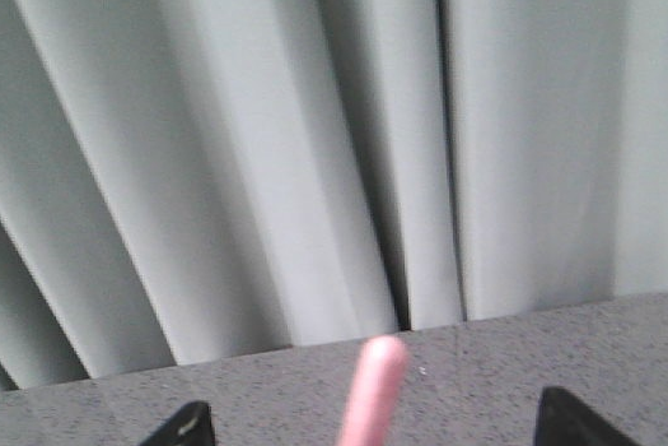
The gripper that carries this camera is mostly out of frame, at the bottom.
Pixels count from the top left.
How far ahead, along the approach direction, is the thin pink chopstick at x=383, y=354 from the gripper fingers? 12 mm.
